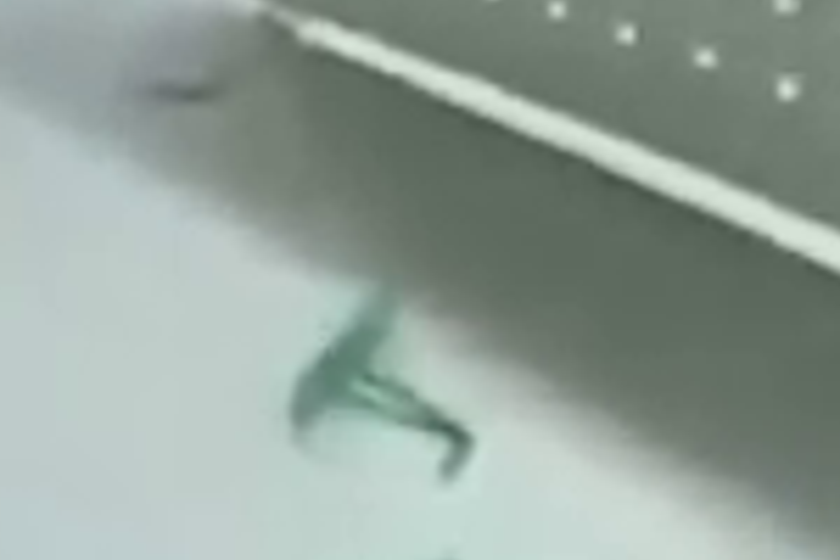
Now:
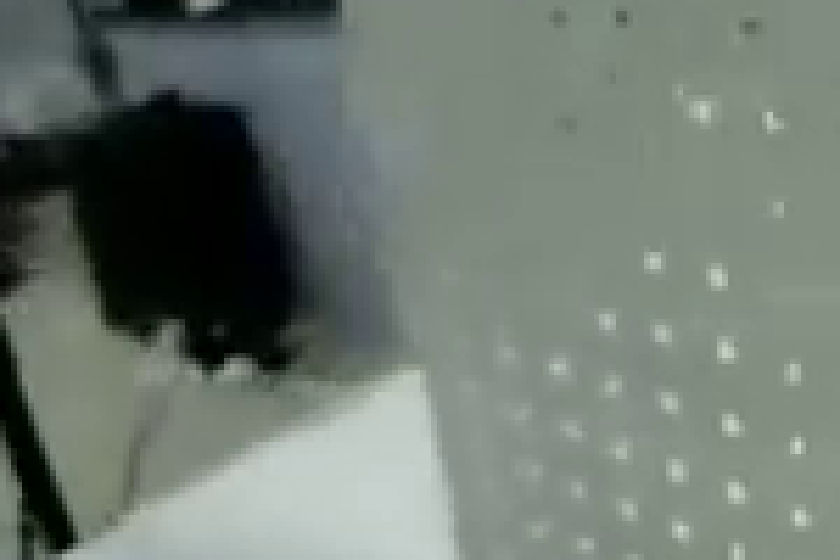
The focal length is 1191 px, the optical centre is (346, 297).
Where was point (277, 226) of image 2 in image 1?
out of view
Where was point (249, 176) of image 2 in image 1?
out of view
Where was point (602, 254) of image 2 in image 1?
out of view
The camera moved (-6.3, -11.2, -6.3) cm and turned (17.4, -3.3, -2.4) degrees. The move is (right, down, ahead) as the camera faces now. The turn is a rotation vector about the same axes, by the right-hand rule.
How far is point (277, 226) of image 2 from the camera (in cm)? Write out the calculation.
In image 1: out of view, so can't triangulate
Depth by eye ≈ 283.9 cm
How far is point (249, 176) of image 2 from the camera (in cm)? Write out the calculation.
In image 1: out of view, so can't triangulate
Depth by eye ≈ 281.5 cm
